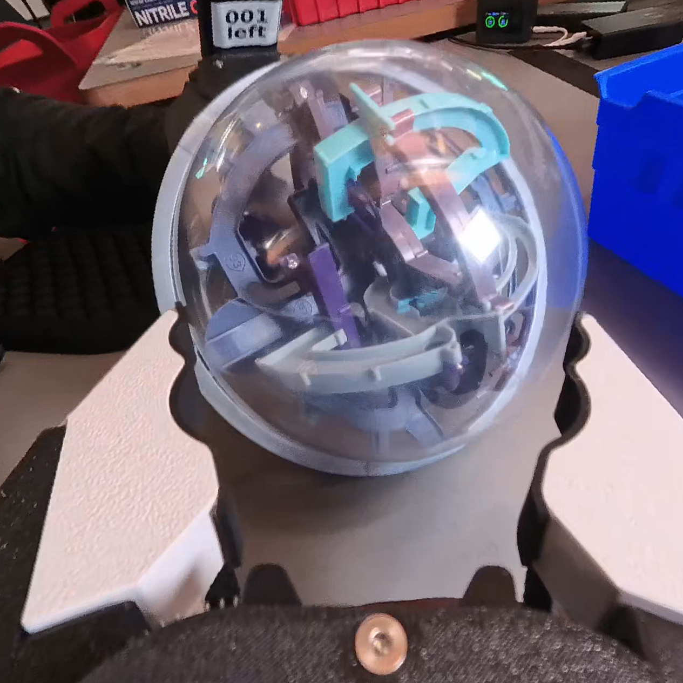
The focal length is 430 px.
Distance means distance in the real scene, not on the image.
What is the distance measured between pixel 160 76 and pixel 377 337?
2.147 ft

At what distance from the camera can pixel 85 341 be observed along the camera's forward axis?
301mm

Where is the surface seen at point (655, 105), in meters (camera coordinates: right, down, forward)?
(0.152, -0.113, 0.194)

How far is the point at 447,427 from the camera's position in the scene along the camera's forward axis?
129 mm

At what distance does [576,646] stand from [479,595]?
1.2 centimetres

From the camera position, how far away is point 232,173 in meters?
0.133

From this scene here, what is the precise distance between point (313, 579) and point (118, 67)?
759 mm

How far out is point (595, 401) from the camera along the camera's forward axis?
86mm

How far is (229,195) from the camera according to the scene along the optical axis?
0.133 meters

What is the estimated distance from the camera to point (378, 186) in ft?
0.394

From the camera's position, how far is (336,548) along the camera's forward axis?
18.7 centimetres

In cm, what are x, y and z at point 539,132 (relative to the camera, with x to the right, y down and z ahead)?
(6.0, -6.2, 12.4)

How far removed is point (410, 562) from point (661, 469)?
129 millimetres

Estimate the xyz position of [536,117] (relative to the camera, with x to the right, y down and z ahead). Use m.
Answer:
(0.060, -0.068, 0.126)

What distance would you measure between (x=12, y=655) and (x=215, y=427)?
190 millimetres

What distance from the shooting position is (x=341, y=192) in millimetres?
122

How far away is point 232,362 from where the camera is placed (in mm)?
135

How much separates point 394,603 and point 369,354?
11.3 cm
